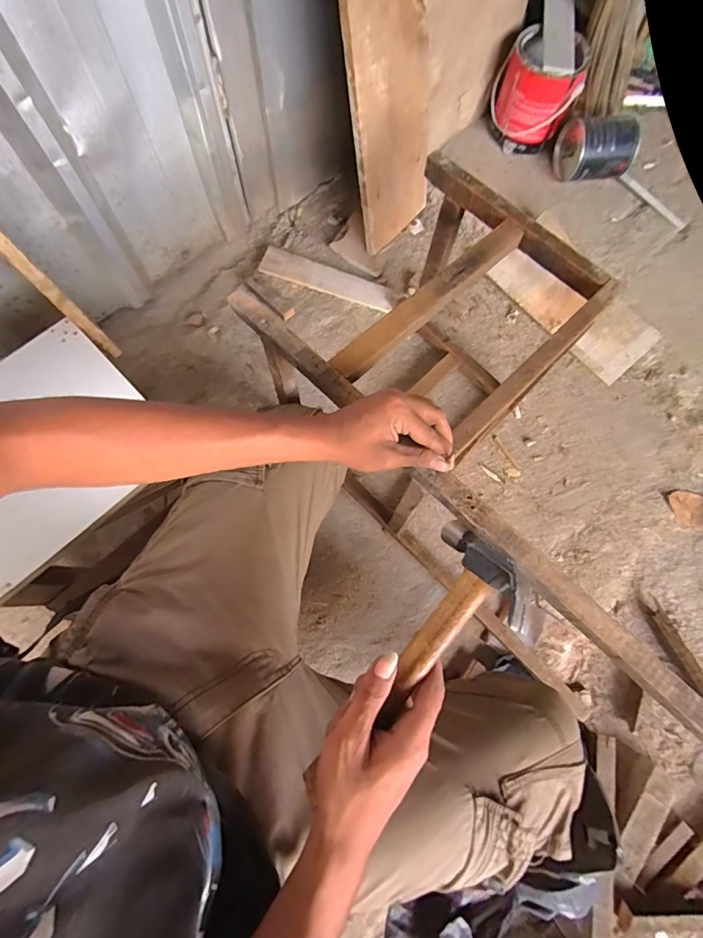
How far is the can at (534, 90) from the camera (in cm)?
90.3
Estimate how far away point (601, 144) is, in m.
0.856
